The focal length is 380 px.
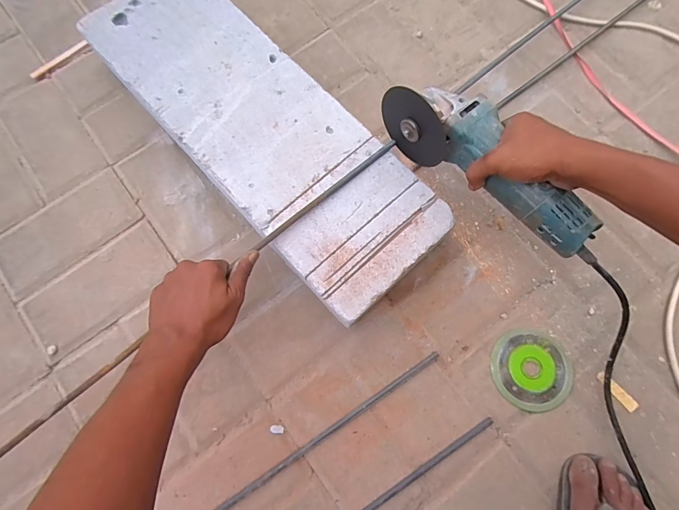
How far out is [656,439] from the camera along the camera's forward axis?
47.4 centimetres

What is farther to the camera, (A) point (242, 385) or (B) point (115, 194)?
(B) point (115, 194)

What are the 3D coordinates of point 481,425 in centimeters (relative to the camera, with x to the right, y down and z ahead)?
(18.2, 21.8, 48.1)

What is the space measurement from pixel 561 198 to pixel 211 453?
0.52 metres

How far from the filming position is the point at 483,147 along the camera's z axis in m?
0.42

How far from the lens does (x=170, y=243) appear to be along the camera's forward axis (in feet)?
1.78

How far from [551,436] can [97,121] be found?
0.80m

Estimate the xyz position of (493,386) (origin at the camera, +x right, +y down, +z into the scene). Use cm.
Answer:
(20.2, 17.3, 49.4)

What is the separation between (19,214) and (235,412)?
42.9cm

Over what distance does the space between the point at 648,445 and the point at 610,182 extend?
1.204ft

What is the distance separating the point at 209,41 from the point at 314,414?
1.770 feet

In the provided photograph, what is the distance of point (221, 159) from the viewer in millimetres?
492

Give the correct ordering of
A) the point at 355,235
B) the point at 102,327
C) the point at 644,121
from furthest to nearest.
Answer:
1. the point at 644,121
2. the point at 102,327
3. the point at 355,235

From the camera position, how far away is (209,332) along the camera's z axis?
1.239 feet

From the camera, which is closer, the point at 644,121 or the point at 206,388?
the point at 206,388

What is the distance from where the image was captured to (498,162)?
0.39 meters

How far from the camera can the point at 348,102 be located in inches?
23.84

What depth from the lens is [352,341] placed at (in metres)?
0.51

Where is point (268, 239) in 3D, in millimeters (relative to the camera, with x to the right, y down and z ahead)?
(-85, -18, 452)

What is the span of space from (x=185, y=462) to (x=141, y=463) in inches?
10.46

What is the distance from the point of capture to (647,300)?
523 millimetres

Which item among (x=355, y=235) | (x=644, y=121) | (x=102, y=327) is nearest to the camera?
(x=355, y=235)

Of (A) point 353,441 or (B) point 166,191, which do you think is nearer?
(A) point 353,441
